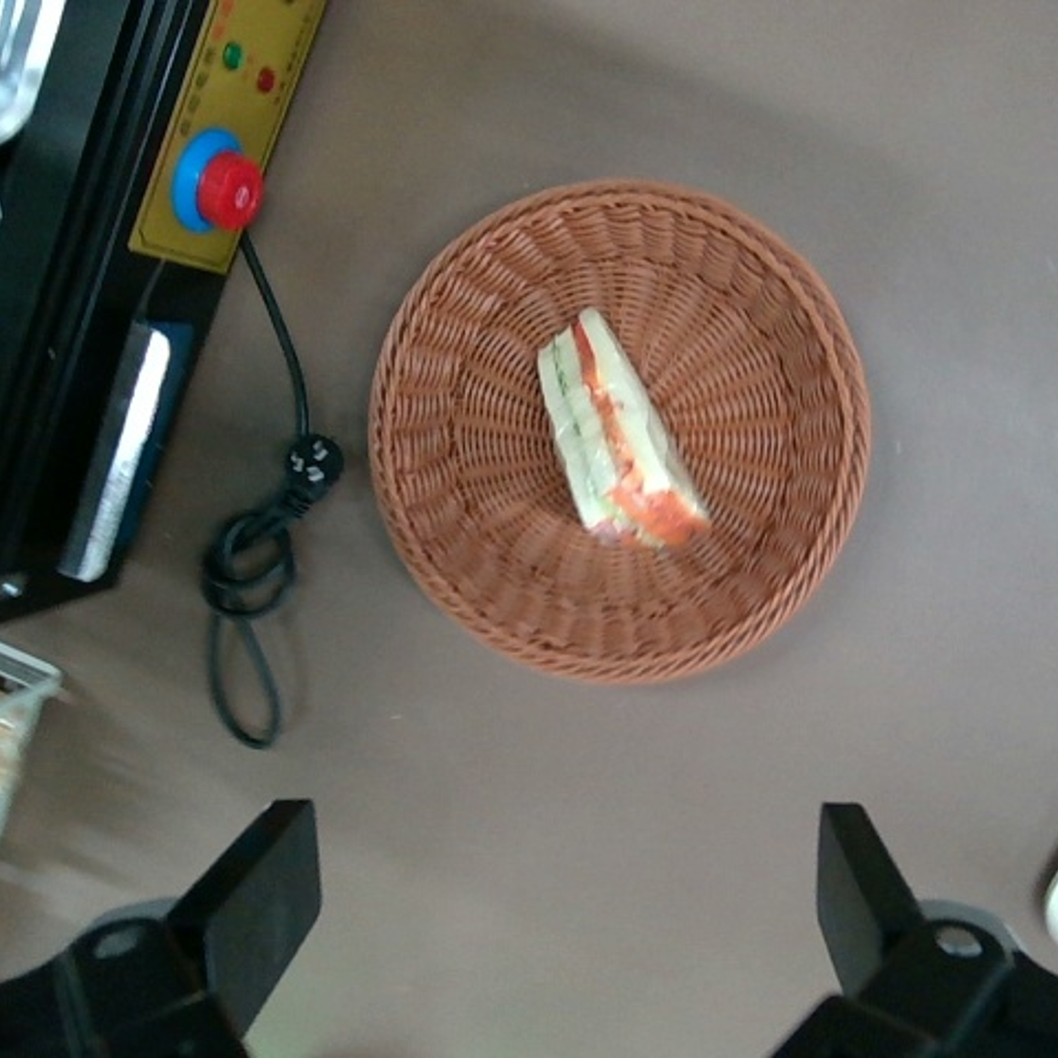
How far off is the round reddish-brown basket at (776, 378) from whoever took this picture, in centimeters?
~52.4cm.
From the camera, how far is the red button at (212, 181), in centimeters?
~46.1cm.
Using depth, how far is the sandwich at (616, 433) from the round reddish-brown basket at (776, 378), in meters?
~0.130m.
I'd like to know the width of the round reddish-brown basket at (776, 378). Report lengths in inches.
~11.5in.
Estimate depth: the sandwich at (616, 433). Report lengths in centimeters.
~44.8cm.
